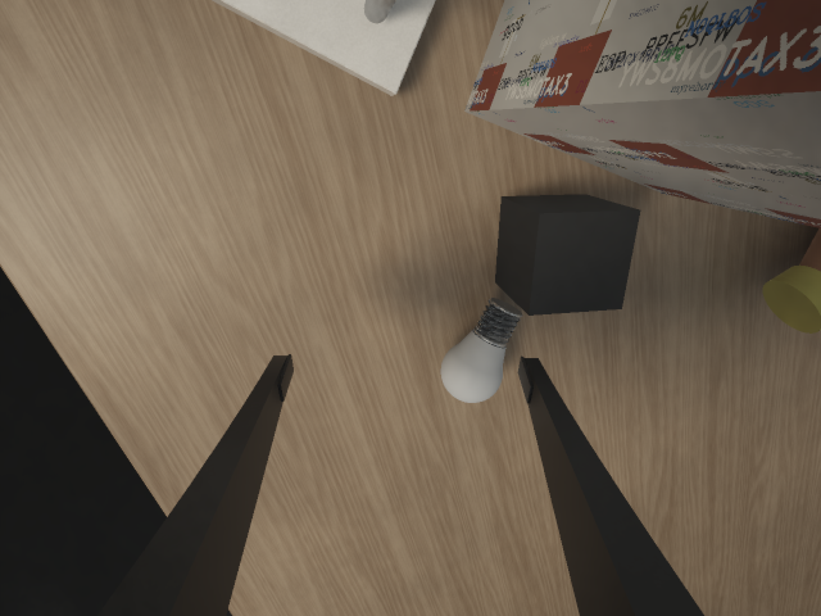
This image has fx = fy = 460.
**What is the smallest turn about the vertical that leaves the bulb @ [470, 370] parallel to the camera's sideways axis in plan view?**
~66°

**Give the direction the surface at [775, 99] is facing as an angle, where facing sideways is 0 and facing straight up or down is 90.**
~1°

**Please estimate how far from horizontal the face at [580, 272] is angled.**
~0°

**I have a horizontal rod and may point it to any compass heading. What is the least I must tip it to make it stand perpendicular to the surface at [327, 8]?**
~90°

